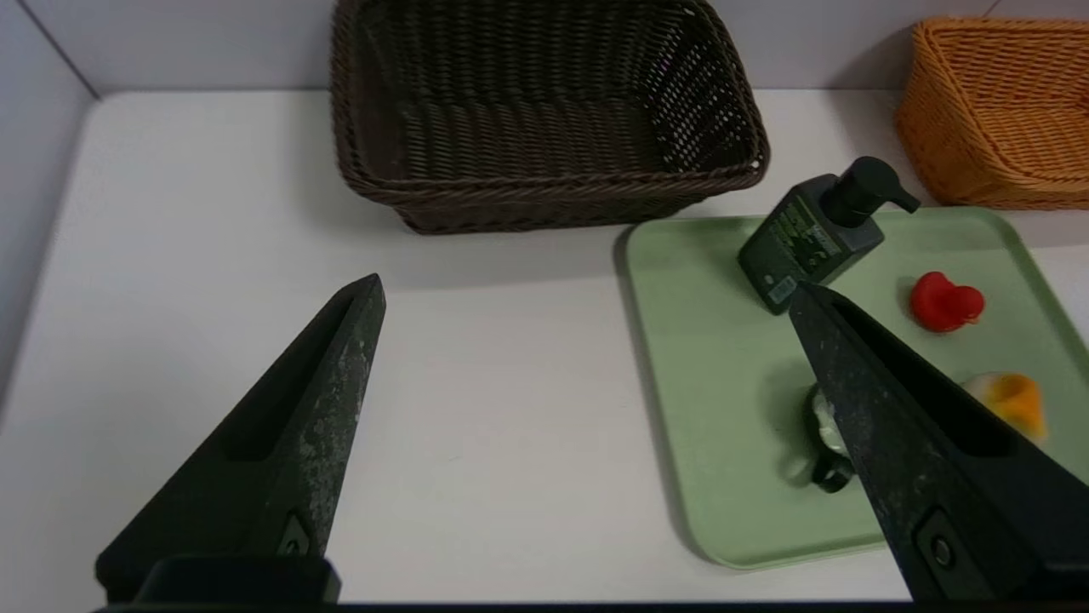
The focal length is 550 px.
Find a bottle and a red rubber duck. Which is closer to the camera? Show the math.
Bottle: at (818, 232), depth ~ 37.6 cm
Red rubber duck: at (947, 305), depth ~ 43.9 cm
Compare the depths: 37.6 < 43.9
Closer: bottle
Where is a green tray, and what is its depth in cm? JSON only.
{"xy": [732, 373], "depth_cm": 41.7}
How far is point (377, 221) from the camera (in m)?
0.449
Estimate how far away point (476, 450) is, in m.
0.373
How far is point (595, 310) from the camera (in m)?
0.431
